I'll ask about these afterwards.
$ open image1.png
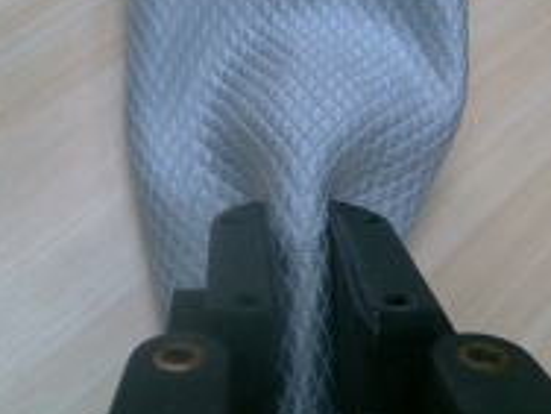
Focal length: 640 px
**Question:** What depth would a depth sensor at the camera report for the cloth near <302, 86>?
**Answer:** about 110 mm

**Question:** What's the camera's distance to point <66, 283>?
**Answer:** about 126 mm

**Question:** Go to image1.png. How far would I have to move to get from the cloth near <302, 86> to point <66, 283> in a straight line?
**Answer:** about 61 mm

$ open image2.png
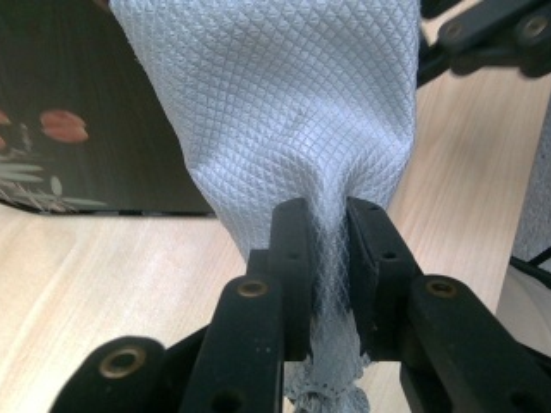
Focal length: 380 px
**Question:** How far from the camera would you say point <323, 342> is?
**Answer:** about 88 mm

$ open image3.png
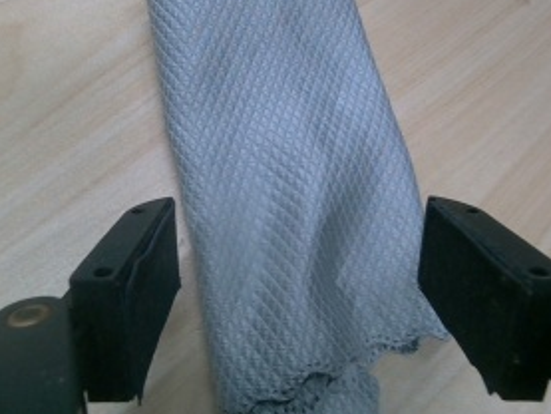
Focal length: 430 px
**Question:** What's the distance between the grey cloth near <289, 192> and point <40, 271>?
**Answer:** about 73 mm

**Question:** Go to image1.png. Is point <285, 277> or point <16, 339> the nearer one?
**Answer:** point <285, 277>

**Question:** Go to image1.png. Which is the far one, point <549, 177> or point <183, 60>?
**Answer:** point <549, 177>

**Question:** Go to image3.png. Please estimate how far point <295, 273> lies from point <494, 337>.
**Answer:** about 51 mm

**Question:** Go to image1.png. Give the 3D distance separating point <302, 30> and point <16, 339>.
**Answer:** about 81 mm

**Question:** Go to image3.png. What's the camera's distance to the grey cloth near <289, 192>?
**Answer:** about 124 mm

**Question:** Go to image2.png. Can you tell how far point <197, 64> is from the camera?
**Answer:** about 87 mm

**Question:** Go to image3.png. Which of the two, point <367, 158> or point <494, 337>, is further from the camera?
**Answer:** point <367, 158>

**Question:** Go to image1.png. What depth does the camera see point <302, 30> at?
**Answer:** about 120 mm

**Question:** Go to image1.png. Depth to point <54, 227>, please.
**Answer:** about 129 mm

